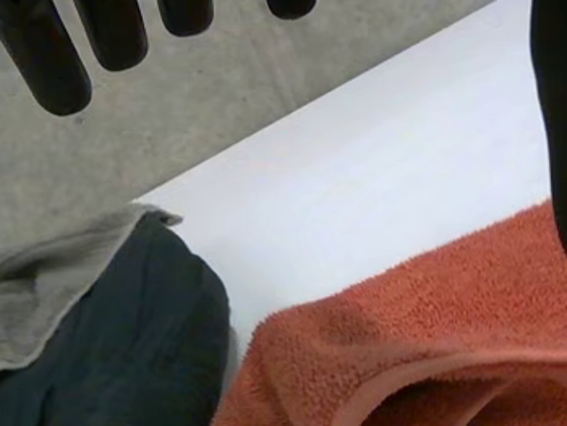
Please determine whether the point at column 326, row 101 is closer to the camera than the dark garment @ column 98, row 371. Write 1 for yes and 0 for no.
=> 0
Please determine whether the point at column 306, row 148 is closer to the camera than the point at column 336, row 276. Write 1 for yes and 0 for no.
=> 0
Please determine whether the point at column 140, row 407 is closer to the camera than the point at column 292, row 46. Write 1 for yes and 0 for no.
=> 1
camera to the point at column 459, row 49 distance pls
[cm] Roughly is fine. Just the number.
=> 63
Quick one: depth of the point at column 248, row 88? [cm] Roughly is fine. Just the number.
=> 68
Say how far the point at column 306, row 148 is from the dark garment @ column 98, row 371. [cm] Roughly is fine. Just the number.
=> 33
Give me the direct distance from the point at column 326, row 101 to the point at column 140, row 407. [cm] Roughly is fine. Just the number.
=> 47
